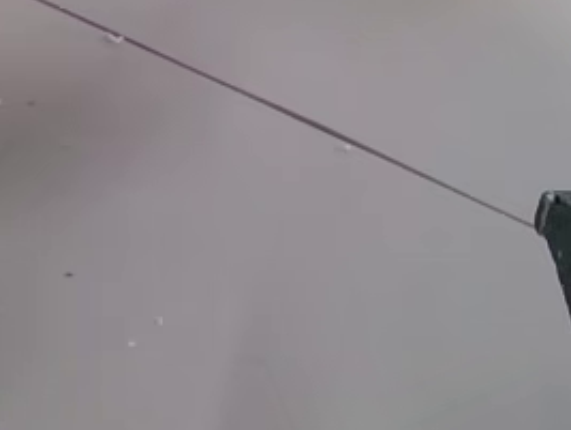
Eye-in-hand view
> Using depth, how far is the point at (52, 63) from the point at (24, 182)? I need it in mm.
63
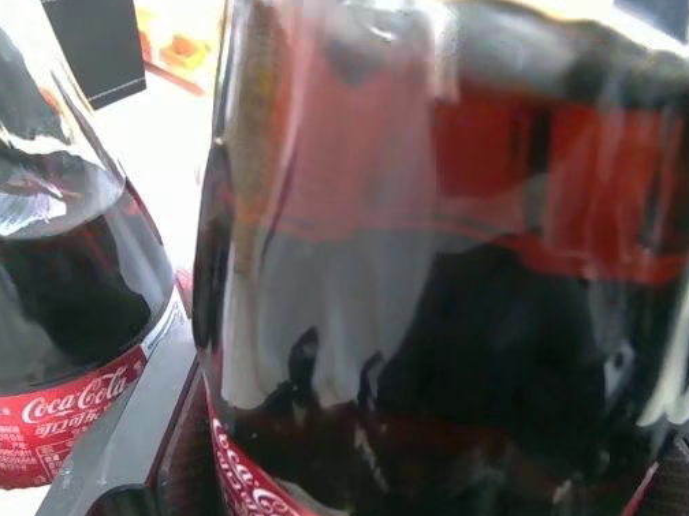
> Using depth, how far is the point at (166, 105) from the point at (138, 378)? I need it in mm.
381
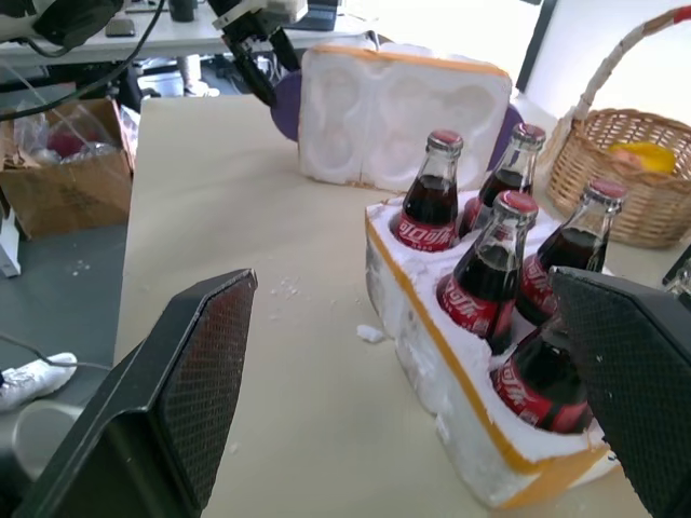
> Using depth, how far is the point at (22, 390) from the point at (464, 271)? I need it in mm.
1205
